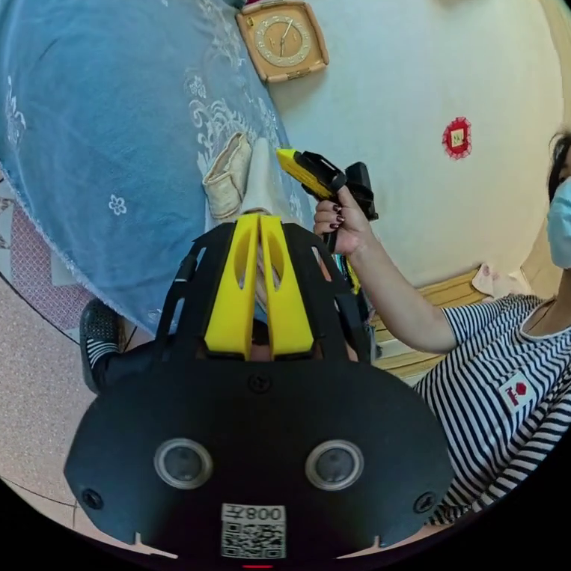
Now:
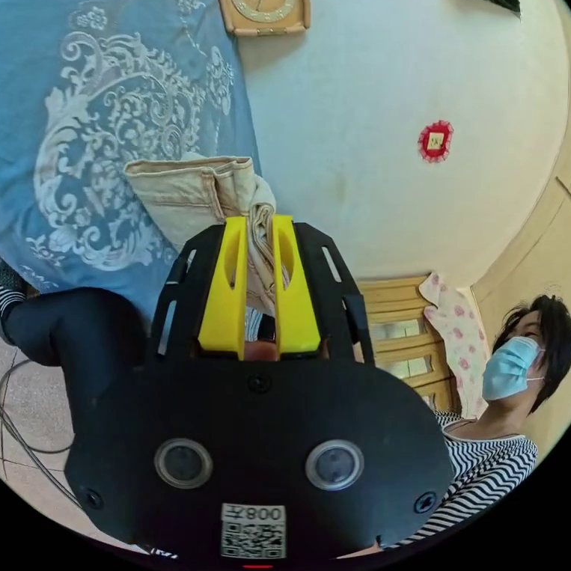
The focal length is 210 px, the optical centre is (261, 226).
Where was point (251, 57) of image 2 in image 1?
[284, 100]
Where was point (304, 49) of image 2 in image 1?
[327, 83]
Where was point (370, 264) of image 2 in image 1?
[425, 269]
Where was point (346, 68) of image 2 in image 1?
[367, 93]
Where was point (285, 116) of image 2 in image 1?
[323, 147]
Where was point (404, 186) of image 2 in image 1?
[439, 187]
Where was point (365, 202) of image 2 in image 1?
[407, 210]
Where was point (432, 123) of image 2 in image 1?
[450, 122]
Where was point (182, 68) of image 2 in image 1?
[251, 124]
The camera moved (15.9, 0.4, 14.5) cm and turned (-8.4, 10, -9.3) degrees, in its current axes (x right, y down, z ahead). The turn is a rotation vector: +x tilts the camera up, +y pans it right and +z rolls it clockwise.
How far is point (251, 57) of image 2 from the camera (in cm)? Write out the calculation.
In image 1: (284, 100)
Lens distortion: too large to triangulate
Depth ~ 111.1 cm
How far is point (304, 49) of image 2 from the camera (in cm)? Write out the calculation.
In image 1: (327, 83)
Lens distortion: too large to triangulate
Depth ~ 103.4 cm
